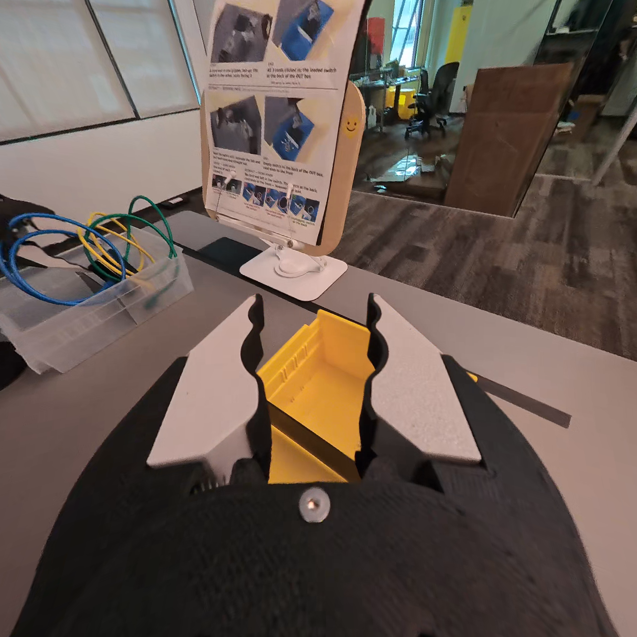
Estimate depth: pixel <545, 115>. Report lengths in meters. 1.808 m.
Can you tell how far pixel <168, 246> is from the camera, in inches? 22.5 in.
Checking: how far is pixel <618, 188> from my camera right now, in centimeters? 261.0 cm.
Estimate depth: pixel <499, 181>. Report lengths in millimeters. 2162 mm.
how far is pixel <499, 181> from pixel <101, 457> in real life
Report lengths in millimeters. 2829 mm.
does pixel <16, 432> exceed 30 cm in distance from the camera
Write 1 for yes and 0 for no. 1
